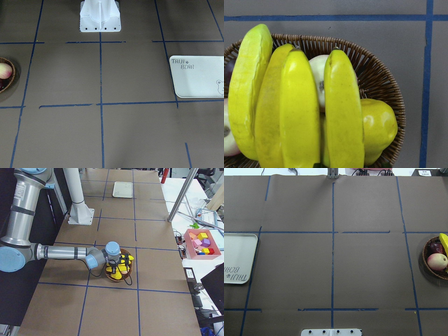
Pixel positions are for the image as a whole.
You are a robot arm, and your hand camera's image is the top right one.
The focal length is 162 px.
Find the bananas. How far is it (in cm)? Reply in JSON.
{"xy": [339, 115], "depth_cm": 15.5}
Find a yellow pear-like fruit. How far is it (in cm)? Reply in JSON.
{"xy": [379, 129], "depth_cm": 18.2}
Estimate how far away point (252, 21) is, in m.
0.29
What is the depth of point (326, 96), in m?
0.16
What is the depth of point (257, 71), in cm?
19.4
